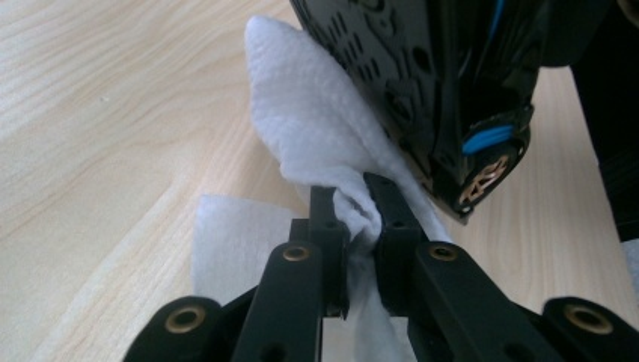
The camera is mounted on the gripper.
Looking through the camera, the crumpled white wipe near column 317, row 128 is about 107 mm away.
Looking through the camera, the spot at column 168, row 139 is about 143 mm away.
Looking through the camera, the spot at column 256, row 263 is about 101 mm away.
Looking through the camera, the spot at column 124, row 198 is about 123 mm away.
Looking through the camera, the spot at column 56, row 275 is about 104 mm away.
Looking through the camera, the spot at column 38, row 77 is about 142 mm away.
